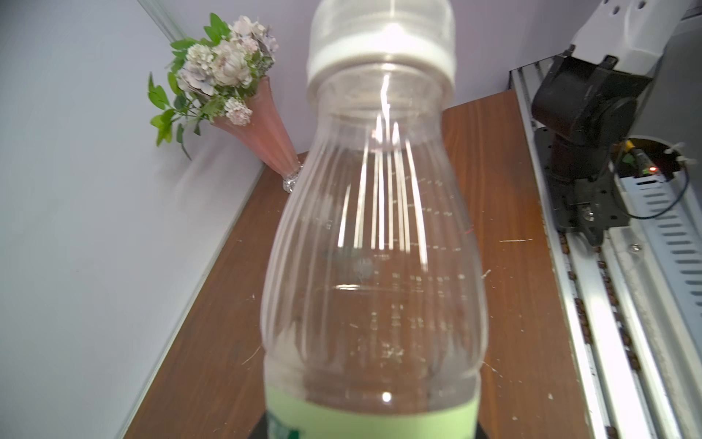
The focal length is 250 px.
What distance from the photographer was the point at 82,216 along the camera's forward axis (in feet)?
1.448

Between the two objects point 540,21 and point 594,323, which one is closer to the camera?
point 594,323

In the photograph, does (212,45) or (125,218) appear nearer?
(212,45)

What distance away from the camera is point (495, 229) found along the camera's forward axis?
36.8 centimetres

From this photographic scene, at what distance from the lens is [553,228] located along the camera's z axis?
334 millimetres

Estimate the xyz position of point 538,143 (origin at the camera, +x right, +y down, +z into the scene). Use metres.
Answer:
(0.304, -0.146, 0.401)

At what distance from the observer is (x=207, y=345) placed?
48.9 cm

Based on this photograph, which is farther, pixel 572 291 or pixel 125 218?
pixel 125 218

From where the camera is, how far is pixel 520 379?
0.879ft

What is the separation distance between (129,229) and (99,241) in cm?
5.1

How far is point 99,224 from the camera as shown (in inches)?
18.13

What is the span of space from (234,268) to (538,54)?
2.554 ft

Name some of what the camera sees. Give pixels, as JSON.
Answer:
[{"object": "bottle", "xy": [376, 247]}]

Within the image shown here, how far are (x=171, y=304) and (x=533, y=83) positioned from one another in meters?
0.885

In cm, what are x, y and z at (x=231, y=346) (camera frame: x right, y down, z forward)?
(-22.5, 18.9, 46.1)

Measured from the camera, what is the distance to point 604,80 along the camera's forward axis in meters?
0.230

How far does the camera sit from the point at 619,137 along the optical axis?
0.842 feet

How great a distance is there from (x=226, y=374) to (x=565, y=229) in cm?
56.1
